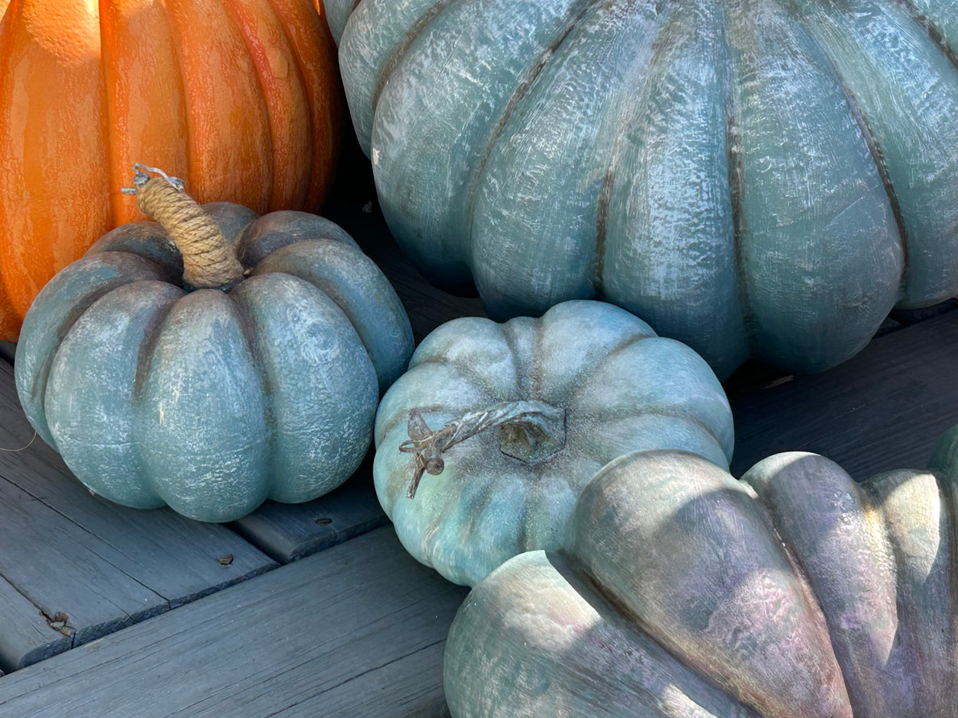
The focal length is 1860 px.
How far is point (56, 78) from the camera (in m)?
1.232
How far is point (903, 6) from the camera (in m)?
1.145
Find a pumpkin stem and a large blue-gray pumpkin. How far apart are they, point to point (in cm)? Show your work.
Pumpkin stem: pixel (514, 421), depth ~ 106.7 cm
Large blue-gray pumpkin: pixel (212, 356), depth ~ 111.3 cm
Difference across the image ~ 18.1 cm
Depth difference = 111.3 - 106.7 = 4.6 cm
Distance = sqrt(difference across the image**2 + depth difference**2) = sqrt(18.1**2 + 4.6**2) = 18.7 cm
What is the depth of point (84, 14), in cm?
124.5
